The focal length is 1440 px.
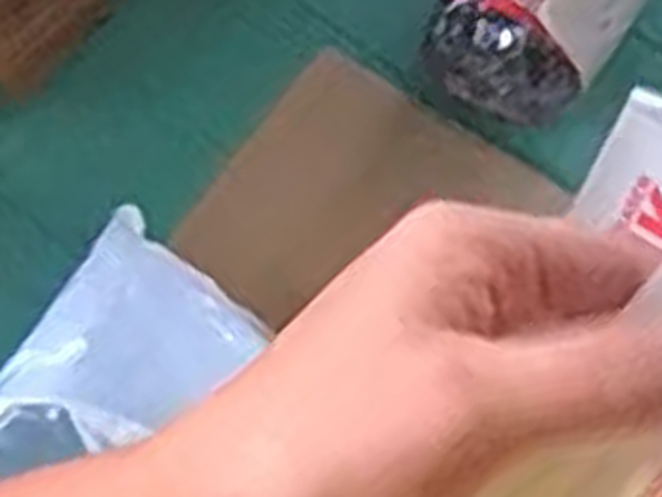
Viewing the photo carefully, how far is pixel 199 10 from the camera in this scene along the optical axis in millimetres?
716

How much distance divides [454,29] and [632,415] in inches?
16.17

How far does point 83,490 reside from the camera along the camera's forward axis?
0.300m

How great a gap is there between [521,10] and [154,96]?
0.188 meters

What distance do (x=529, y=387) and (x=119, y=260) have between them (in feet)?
1.355

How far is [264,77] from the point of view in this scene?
71.7cm

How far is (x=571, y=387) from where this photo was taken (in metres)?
0.267

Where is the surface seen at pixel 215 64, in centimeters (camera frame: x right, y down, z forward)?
(-5.8, -9.2, 71.6)

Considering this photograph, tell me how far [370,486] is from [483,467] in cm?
2.1

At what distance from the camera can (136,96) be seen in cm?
71.1

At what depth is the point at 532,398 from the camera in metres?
0.267

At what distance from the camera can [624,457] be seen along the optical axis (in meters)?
0.313

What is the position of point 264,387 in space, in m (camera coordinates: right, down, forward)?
(-0.013, 0.028, 0.292)

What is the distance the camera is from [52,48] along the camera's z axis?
2.283 feet

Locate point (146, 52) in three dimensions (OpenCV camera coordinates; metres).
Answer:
(-0.092, -0.097, 0.712)

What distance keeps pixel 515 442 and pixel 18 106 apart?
481 millimetres

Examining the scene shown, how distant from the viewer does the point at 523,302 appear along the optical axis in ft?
0.979
